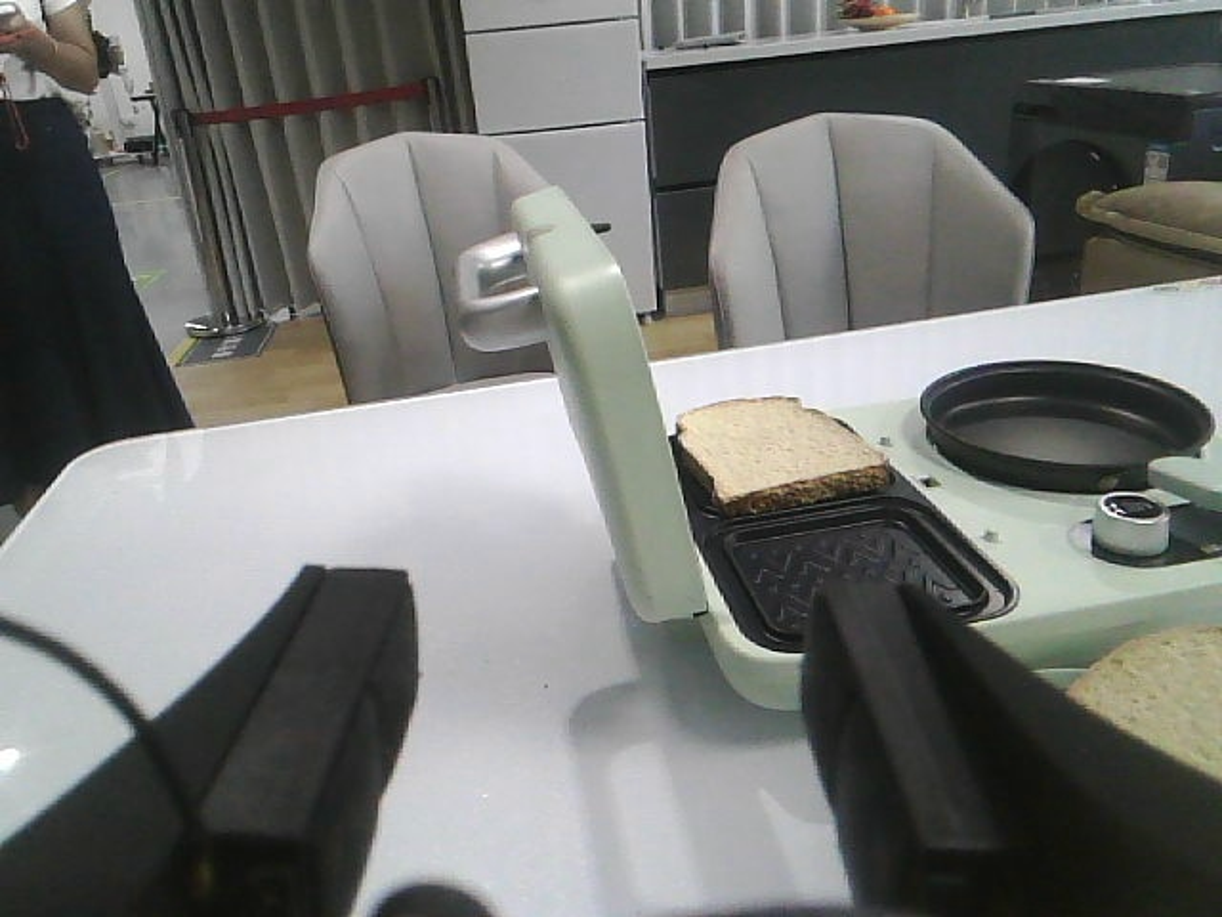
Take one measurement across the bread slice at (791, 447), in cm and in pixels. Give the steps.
Real span ≈ 10.6 cm
Endpoints: (691, 466), (856, 435)
Span in the image = √((856 − 691)² + (466 − 435)²) = 168 px
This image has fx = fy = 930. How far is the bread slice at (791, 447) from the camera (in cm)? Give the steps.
Distance from the camera = focal length × real span ÷ span in the image = 930 × 10.6 ÷ 168 = 58.7 cm
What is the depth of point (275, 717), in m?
0.085
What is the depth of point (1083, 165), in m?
2.129
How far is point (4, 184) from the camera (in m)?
1.826
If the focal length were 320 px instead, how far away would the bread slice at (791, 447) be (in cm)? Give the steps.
Distance from the camera = focal length × real span ÷ span in the image = 320 × 10.6 ÷ 168 = 20.2 cm
